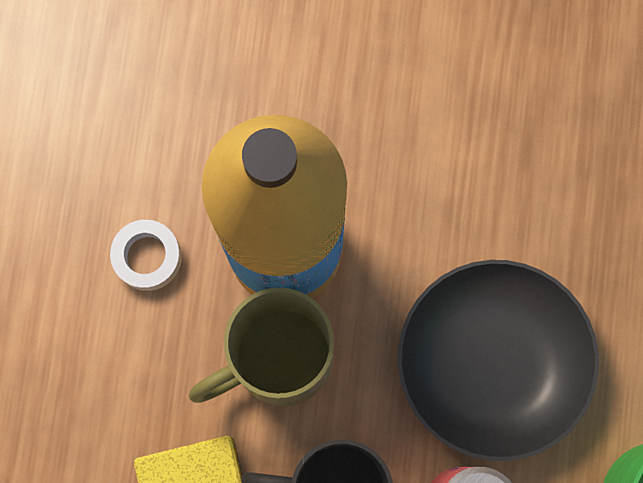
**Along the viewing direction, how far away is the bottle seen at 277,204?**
0.747 m

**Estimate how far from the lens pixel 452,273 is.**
0.985 m

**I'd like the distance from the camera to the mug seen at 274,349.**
1.006 m

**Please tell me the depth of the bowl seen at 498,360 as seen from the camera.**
1.004 m

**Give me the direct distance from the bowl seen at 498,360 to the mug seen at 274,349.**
0.172 m

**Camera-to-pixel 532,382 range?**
1.001 m

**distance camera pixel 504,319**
1.009 m

